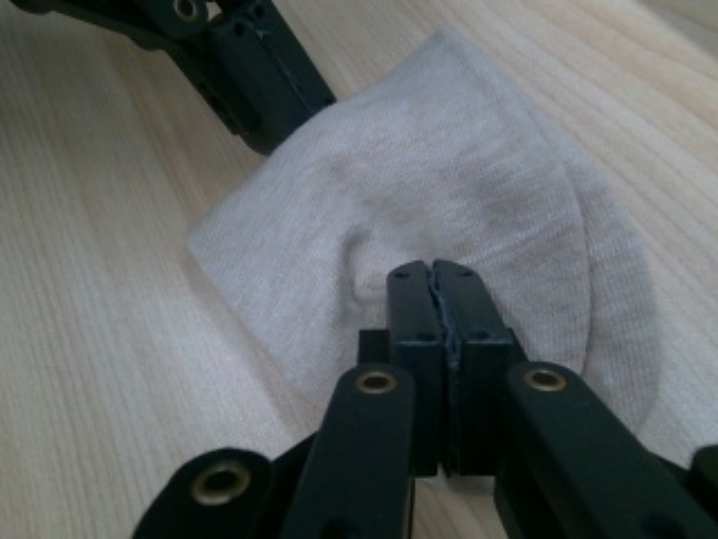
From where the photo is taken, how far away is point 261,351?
0.409 feet

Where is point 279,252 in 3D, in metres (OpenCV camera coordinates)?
(-0.016, -0.003, 0.103)

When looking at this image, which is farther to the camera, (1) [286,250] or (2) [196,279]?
(2) [196,279]

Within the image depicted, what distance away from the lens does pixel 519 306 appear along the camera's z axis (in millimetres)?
94

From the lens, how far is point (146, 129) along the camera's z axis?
16.1 centimetres

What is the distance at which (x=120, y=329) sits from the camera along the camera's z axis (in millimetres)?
134

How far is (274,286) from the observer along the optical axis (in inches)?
4.02

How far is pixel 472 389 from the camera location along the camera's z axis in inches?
2.78

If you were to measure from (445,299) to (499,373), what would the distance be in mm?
18

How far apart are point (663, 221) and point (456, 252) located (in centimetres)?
6.3

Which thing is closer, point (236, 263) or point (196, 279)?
point (236, 263)

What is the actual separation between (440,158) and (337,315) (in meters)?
0.038

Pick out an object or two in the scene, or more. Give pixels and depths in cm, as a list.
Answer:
- cloth [452,169]: 9.7 cm

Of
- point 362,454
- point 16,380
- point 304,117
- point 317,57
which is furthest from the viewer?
point 317,57

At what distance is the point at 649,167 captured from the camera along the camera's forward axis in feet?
0.411

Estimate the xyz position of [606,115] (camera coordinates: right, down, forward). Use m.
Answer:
(0.070, -0.044, 0.134)

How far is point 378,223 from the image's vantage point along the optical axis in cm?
10.1
